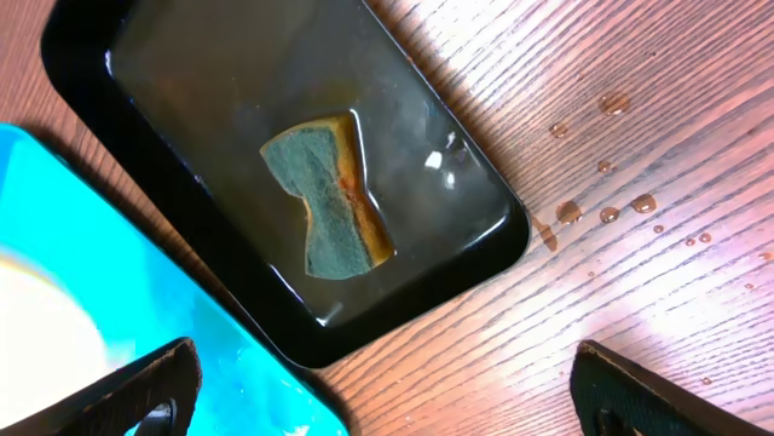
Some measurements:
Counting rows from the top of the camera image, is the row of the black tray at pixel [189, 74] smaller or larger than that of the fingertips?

smaller

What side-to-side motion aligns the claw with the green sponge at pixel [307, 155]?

0.043 metres to the left

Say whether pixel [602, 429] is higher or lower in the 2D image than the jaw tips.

lower

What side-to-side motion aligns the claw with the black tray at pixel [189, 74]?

0.128 metres to the left

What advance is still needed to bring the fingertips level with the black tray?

~0.198 metres

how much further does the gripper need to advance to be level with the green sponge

~0.141 metres

